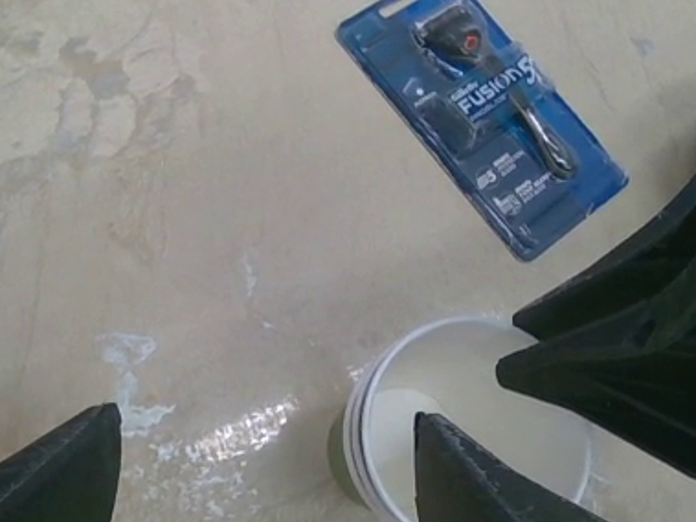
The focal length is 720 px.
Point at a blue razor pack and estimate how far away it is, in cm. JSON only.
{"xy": [469, 90], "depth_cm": 44.4}
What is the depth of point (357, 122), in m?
0.46
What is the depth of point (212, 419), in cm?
39.5
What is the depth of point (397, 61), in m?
0.47
